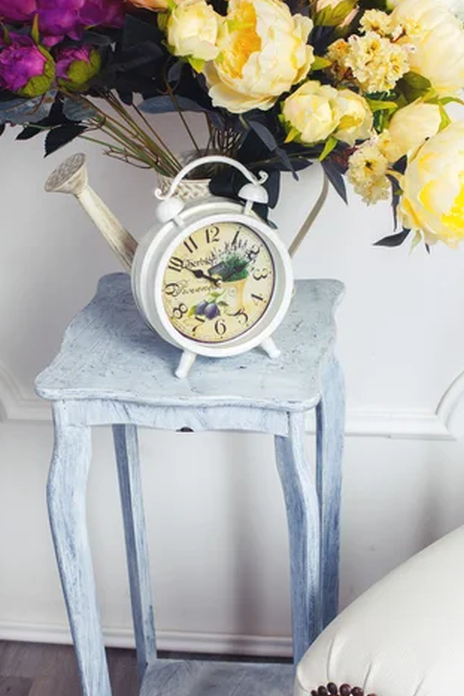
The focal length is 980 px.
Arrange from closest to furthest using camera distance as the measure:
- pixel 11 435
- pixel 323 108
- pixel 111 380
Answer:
pixel 323 108, pixel 111 380, pixel 11 435

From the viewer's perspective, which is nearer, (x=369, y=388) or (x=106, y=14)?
(x=106, y=14)

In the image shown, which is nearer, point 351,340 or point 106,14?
point 106,14

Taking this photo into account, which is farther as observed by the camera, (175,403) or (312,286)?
(312,286)

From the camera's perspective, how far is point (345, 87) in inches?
37.6

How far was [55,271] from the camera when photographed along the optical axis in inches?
60.2

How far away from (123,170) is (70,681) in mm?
896

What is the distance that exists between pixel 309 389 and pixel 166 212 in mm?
241

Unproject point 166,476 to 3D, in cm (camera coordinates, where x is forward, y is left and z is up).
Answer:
(165, 11, -21)

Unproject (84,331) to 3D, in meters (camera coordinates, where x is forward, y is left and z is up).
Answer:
(1.19, 0.18, 0.02)

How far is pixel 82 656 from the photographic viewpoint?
4.08 ft

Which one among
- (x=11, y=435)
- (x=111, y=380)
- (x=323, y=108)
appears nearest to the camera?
(x=323, y=108)

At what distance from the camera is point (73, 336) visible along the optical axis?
1181mm

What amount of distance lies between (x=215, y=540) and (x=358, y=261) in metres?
0.56

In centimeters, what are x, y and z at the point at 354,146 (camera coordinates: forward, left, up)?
(101, -13, 21)

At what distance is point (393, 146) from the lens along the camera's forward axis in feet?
3.12

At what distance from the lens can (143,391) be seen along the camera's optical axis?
106cm

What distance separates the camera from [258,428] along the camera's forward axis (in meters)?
1.06

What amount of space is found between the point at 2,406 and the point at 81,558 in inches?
20.0

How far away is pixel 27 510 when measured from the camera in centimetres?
172

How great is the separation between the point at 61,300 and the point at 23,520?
1.40 ft

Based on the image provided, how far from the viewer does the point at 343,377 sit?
1412mm

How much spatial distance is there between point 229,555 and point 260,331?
71cm
